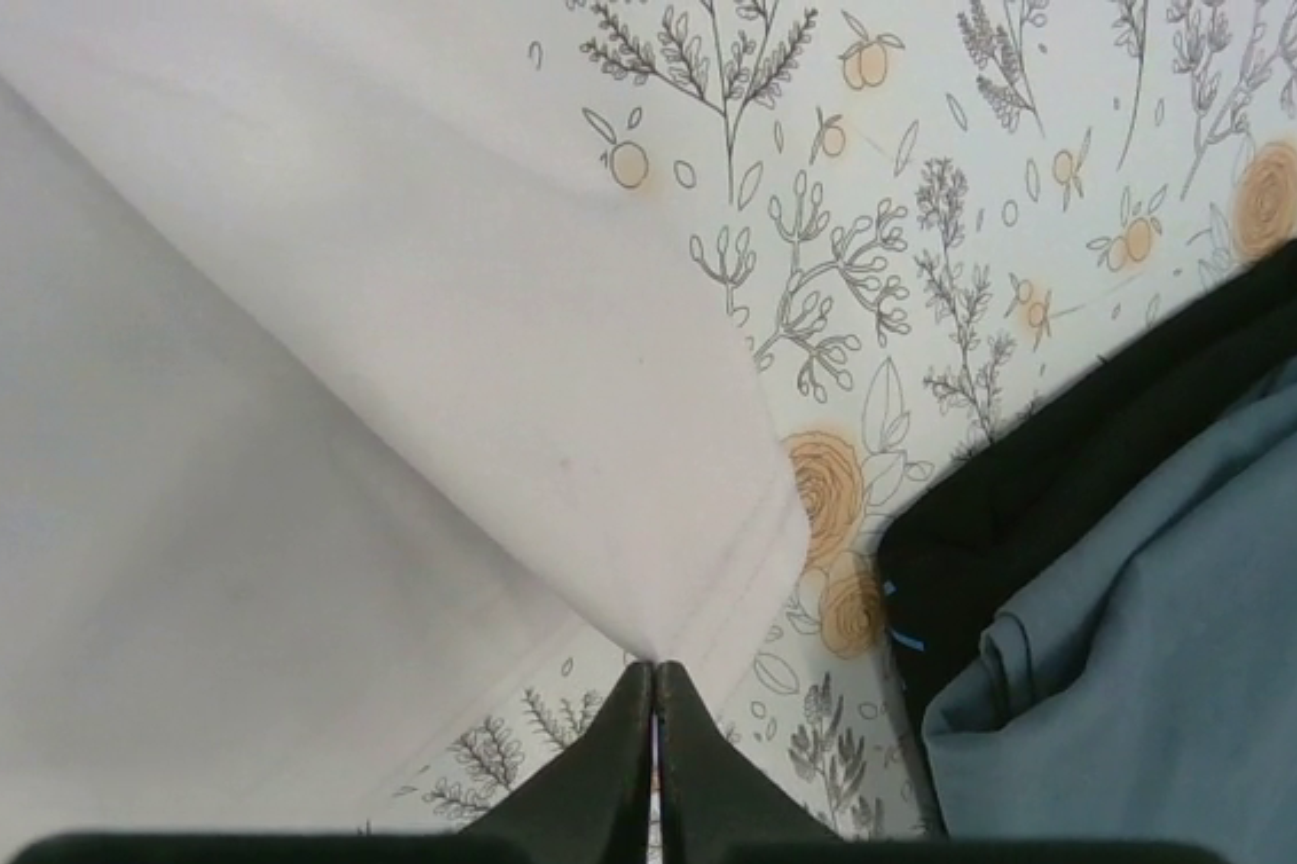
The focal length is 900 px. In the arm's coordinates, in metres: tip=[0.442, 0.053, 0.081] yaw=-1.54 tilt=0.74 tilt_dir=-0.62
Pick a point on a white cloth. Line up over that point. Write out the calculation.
White cloth: pixel (209, 606)
Where the gripper would land: (511, 566)
Offset right in the image ≈ -0.062 m
Offset up in the image ≈ 0.001 m
Image right, in the arm's axes = (cos(yaw), sin(yaw)) = (cos(-1.54), sin(-1.54)) = (0.031, -1.000)
Image up, in the arm's axes = (-sin(yaw), cos(yaw)) = (1.000, 0.031)
Move = offset right × image right + offset up × image up = -0.062 × (0.031, -1.000) + 0.001 × (1.000, 0.031) = (-0.001, 0.062) m
Target = tip + move = (0.442, 0.053) + (-0.001, 0.062) = (0.441, 0.115) m
Distance to move = √((-0.001)² + 0.062²) = 0.062 m
Lined up before moving (within 0.02 m)? 0.062 ≥ 0.02, so no
